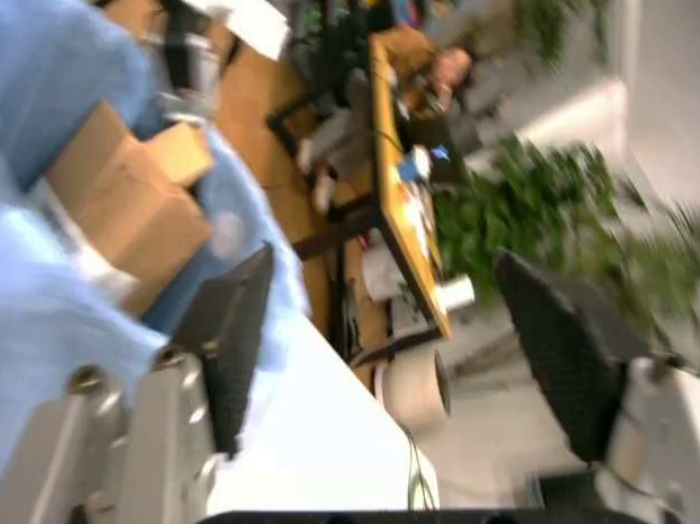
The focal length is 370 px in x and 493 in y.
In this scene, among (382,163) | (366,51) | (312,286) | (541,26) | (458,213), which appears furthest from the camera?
(541,26)

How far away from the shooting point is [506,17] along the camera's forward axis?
10.362 ft

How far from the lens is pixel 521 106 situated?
3.218 m

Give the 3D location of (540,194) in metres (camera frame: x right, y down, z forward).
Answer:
(1.304, -0.347, 2.507)

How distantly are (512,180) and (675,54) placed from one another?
168.6 cm

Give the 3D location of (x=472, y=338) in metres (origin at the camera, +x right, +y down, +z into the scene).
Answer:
(0.976, 0.457, 2.912)

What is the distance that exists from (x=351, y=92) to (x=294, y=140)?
42.4 centimetres

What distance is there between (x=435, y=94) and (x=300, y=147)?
2.746 ft

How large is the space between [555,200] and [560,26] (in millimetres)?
1278

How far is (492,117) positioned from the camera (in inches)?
131.88

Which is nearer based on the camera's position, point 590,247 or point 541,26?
point 590,247

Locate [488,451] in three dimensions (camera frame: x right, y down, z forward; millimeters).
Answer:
(947, 971, 2490)

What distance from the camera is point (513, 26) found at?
3187mm

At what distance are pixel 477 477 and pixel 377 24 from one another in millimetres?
2258

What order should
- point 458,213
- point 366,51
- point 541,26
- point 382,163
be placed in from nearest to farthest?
point 382,163 → point 366,51 → point 458,213 → point 541,26

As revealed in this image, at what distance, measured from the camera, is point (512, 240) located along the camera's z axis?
100.55 inches

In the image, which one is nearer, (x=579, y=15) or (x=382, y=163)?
(x=382, y=163)

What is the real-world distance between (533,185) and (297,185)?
1.608m

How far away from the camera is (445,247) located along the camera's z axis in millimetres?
2619

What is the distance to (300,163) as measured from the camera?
87.46 inches

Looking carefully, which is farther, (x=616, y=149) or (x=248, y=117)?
(x=616, y=149)

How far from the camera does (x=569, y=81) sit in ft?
9.894

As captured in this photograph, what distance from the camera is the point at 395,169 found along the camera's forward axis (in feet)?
5.016
